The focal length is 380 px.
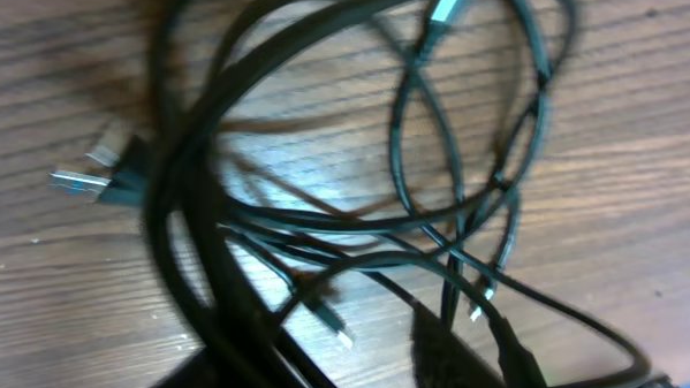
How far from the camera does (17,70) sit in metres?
0.11

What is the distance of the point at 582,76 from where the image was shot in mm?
159

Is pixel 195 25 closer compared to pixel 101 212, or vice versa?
pixel 195 25

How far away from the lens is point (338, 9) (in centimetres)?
11.8

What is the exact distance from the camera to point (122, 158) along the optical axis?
0.13 meters

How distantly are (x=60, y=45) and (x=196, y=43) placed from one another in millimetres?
38

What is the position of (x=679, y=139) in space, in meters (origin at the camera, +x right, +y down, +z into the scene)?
(0.179, -0.029, 0.200)

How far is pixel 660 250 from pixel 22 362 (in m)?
0.40

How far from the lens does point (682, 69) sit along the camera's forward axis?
0.559 ft

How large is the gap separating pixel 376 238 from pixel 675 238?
0.764ft

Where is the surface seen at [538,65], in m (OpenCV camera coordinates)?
(0.078, -0.052, 0.150)

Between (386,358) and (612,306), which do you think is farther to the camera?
(612,306)

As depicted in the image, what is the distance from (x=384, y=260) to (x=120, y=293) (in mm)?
126

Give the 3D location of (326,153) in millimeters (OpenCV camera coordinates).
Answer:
(-7, -16, 152)

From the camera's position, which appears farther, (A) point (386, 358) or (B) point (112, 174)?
(A) point (386, 358)

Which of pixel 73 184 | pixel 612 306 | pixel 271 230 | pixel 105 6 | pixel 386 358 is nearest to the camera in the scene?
pixel 105 6

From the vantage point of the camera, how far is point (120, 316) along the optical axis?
7.06 inches

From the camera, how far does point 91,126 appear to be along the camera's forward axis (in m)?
0.12

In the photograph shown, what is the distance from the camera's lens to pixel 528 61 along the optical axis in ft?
0.49

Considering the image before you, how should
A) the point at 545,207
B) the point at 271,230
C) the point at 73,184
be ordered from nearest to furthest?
1. the point at 73,184
2. the point at 271,230
3. the point at 545,207

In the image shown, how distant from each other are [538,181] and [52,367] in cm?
26.8

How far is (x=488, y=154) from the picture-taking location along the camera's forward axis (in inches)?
6.82

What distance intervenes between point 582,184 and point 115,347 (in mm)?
262
